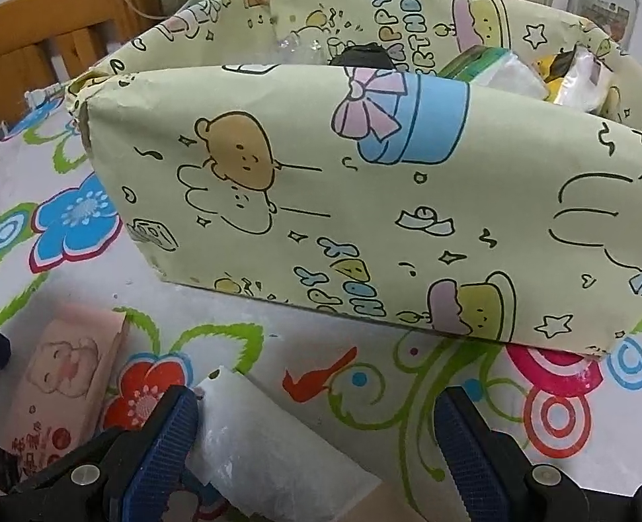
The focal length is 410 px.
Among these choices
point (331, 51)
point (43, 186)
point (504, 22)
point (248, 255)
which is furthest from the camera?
point (43, 186)

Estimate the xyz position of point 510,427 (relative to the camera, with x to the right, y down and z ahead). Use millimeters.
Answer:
(67, 57, 123)

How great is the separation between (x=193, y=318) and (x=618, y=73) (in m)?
0.21

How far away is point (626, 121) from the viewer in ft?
0.38

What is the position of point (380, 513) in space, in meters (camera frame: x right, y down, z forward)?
(0.017, 0.069, 0.095)

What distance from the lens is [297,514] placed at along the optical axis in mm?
96

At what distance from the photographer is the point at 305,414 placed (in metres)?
0.13

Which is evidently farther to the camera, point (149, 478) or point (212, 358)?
point (212, 358)

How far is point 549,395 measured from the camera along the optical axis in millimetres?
130

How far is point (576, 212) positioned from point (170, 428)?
115mm

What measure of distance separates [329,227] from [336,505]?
0.08 m

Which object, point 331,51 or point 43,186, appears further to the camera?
point 43,186

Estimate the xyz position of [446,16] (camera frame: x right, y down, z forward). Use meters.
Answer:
(0.067, -0.131, 0.181)

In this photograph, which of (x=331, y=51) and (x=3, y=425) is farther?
(x=331, y=51)

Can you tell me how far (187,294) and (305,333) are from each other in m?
0.06

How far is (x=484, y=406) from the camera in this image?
0.13 meters

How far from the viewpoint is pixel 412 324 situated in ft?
0.47

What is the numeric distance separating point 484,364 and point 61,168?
0.30 metres

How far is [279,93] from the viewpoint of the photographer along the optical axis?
0.08m

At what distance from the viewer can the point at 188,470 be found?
119 mm

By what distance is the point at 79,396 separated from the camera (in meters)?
0.13

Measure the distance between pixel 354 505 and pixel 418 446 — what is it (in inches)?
1.36

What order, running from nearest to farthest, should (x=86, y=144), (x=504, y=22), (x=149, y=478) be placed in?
(x=149, y=478)
(x=86, y=144)
(x=504, y=22)
